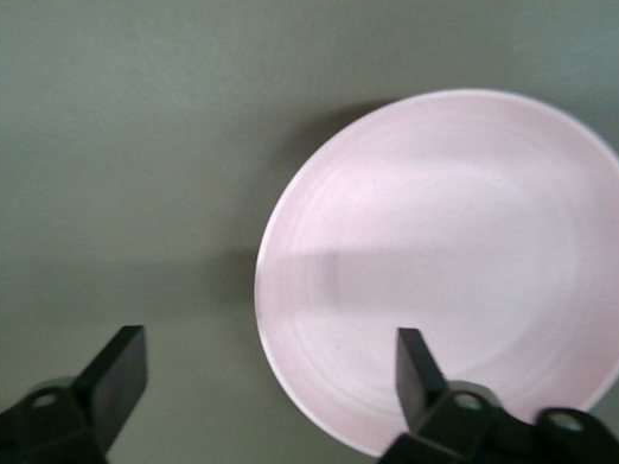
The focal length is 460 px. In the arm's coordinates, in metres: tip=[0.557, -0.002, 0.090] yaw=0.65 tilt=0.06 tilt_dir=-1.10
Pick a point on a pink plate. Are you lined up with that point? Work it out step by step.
Pink plate: pixel (470, 217)
Where the gripper would land: (280, 282)
Error right in the image ≈ 0.102 m
Error up in the image ≈ 0.030 m
Image right, in the arm's axes = (cos(yaw), sin(yaw)) = (cos(0.65), sin(0.65)) = (0.796, 0.605)
Image up, in the arm's axes = (-sin(yaw), cos(yaw)) = (-0.605, 0.796)
Move = error right × image right + error up × image up = 0.102 × (0.796, 0.605) + 0.030 × (-0.605, 0.796) = (0.063, 0.086) m
Target = tip + move = (0.557, -0.002) + (0.063, 0.086) = (0.620, 0.084) m
Length of the move = √(0.063² + 0.086²) = 0.107 m
Lined up (within 0.02 m)? 0.107 ≥ 0.02, so no
